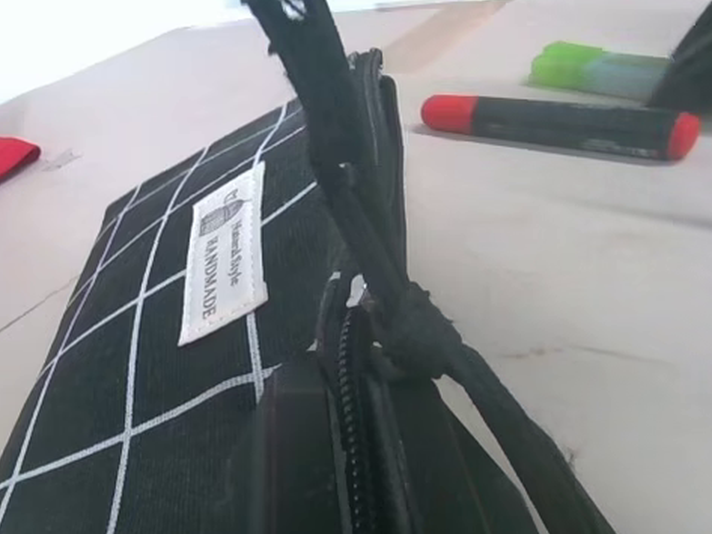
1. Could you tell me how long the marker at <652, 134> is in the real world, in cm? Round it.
13 cm
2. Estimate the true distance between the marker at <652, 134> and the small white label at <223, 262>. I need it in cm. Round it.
19 cm
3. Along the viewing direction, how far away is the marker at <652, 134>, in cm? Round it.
24 cm
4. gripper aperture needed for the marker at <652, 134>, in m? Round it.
0.02 m
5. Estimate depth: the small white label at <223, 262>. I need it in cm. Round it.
16 cm
